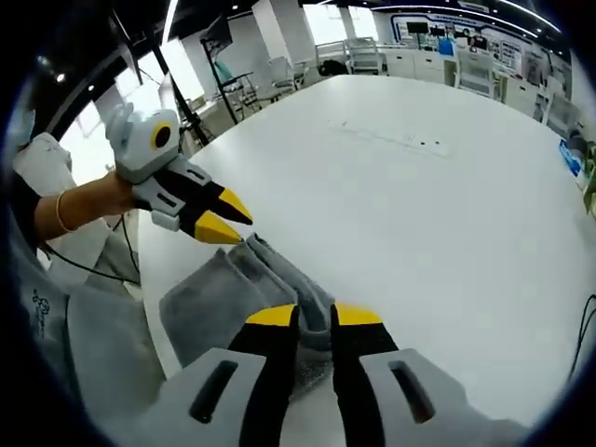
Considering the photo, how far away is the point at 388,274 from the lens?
0.645ft

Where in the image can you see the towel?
(209, 303)

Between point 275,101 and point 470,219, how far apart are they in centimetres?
335.3

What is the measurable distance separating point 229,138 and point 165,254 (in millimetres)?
473

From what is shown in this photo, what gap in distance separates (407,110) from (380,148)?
0.23 metres

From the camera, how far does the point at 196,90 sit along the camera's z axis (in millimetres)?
3269

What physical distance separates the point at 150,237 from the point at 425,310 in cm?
57.5

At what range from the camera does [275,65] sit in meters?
2.64

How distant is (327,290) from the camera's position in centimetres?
20.5

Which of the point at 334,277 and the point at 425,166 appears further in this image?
the point at 425,166

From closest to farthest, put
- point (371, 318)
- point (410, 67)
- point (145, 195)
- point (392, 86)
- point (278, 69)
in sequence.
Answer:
point (371, 318), point (145, 195), point (392, 86), point (410, 67), point (278, 69)

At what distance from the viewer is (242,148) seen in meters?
0.52

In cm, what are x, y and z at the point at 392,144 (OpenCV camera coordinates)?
(16.3, -14.2, 34.2)

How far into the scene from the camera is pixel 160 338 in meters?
0.20

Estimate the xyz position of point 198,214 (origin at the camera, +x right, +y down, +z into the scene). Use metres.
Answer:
(-0.111, -0.003, 0.178)

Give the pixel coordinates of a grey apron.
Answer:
(112, 354)

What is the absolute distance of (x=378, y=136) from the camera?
37.2 centimetres

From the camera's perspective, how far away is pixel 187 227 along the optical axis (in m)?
0.17

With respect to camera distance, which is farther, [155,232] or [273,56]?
[273,56]
